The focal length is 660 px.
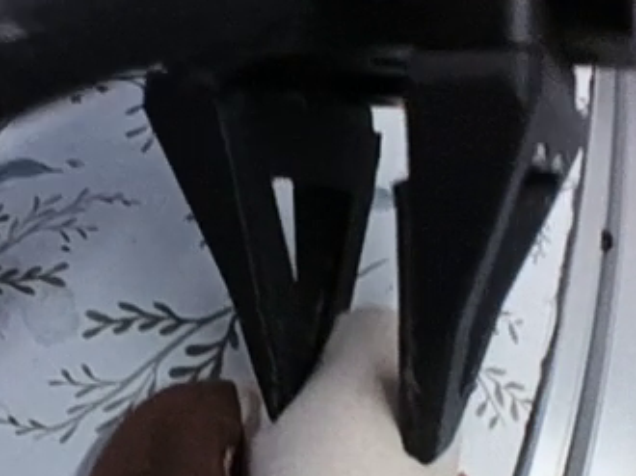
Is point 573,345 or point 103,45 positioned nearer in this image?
point 103,45

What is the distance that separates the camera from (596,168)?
25.7cm

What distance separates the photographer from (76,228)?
0.590 feet

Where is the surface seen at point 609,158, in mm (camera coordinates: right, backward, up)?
(126, -265, 35)

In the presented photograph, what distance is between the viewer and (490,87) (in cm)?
9.1

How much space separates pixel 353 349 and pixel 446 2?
7.5 centimetres

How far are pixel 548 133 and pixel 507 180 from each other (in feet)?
0.052

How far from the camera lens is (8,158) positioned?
0.621ft

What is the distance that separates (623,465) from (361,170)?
11.7 cm

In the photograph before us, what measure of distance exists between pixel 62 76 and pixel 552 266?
20.1 centimetres

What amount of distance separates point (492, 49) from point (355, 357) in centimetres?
7.1

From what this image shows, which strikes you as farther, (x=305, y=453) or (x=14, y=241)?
(x=14, y=241)

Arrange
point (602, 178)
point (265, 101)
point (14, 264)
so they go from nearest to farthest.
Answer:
1. point (265, 101)
2. point (14, 264)
3. point (602, 178)

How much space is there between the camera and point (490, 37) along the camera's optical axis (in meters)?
0.090

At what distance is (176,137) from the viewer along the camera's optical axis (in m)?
0.122

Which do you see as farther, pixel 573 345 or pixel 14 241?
pixel 573 345

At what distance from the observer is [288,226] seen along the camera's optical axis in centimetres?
19.3

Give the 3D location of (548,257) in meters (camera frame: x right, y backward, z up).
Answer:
(0.080, -0.218, -0.006)

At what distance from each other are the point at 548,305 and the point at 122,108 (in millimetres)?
156

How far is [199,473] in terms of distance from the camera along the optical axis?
0.129 m

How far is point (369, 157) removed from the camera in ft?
0.540

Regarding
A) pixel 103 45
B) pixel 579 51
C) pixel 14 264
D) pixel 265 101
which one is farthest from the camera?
pixel 14 264

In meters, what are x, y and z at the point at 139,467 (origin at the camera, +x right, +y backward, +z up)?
(-0.037, -0.131, -0.049)
